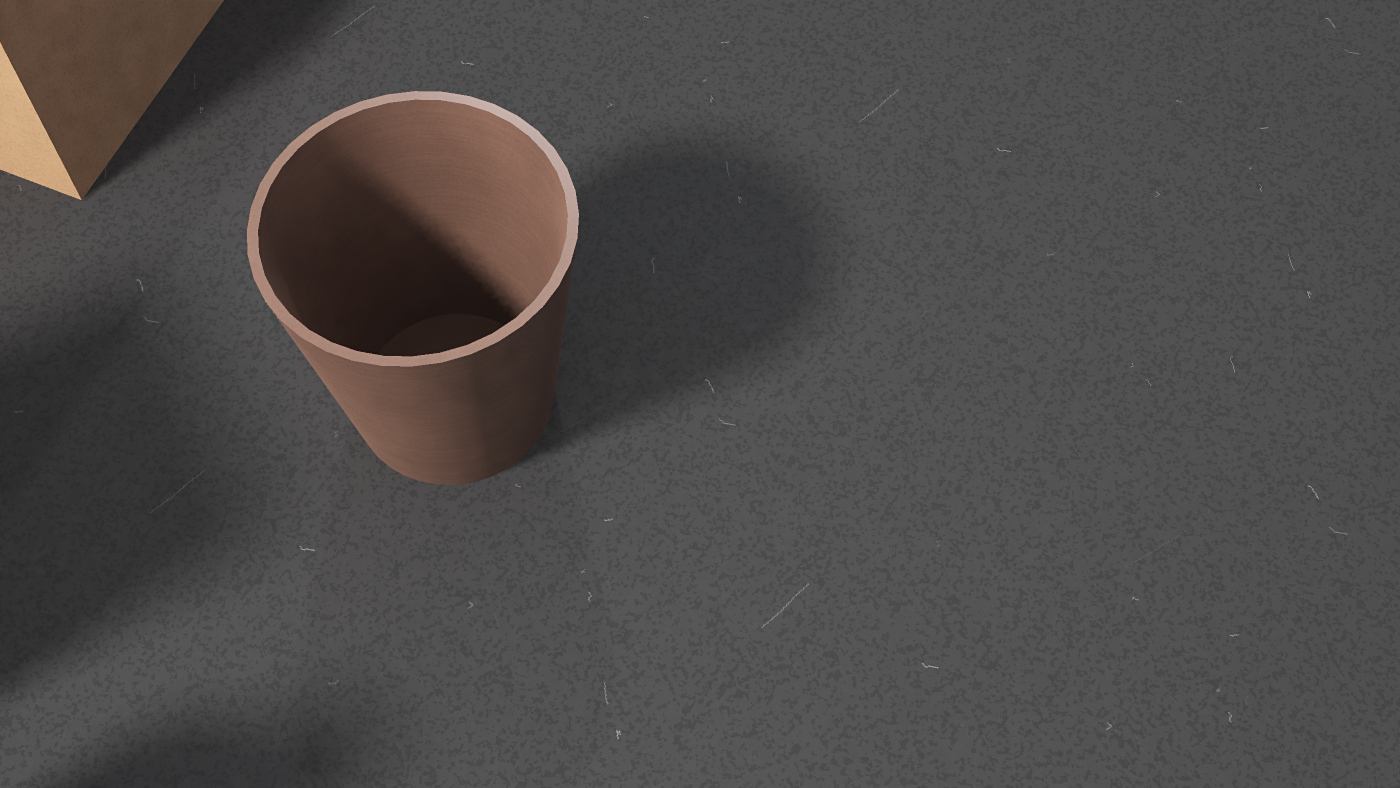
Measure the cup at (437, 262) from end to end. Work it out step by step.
Actual span ≈ 11.3 cm
Opposite edges: (331, 114), (548, 418)
Apparent span = √((548 - 331)² + (418 - 114)²) = 374 px
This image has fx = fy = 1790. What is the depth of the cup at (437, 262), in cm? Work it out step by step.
Depth = focal length · actual span / apparent span = 1790 · 11.3 / 374 = 54.1 cm
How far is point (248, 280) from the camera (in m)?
0.592
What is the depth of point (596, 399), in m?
0.571
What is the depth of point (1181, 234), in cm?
60.3
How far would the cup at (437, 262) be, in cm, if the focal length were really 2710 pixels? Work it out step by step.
Depth = focal length · actual span / apparent span = 2710 · 11.3 / 374 = 81.9 cm
